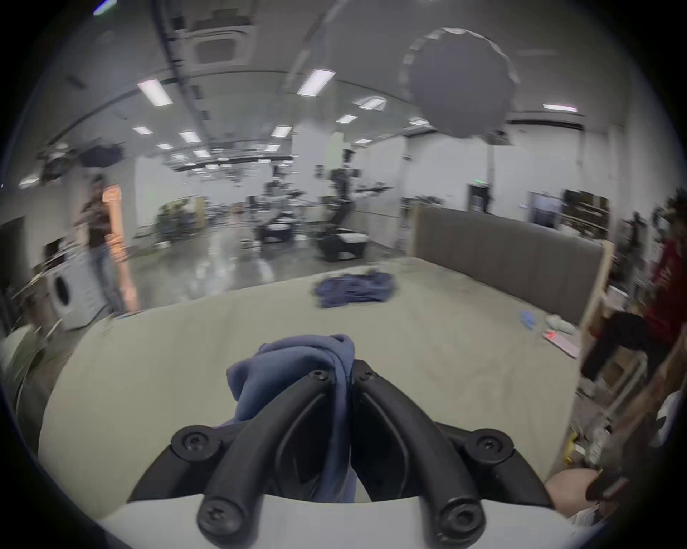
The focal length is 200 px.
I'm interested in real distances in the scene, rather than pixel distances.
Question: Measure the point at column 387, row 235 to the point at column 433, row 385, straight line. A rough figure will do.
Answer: Around 3.0 meters.

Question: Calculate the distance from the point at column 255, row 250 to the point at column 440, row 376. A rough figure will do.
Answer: Around 3.7 meters.

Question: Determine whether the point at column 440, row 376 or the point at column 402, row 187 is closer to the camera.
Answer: The point at column 440, row 376.

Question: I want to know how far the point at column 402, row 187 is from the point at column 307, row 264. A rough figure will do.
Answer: Around 1.7 meters.

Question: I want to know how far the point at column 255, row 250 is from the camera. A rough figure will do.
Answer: Around 3.5 meters.

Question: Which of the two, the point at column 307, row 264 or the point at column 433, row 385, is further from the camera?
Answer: The point at column 307, row 264.

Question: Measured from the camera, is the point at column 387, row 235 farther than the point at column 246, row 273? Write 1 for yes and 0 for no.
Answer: 1

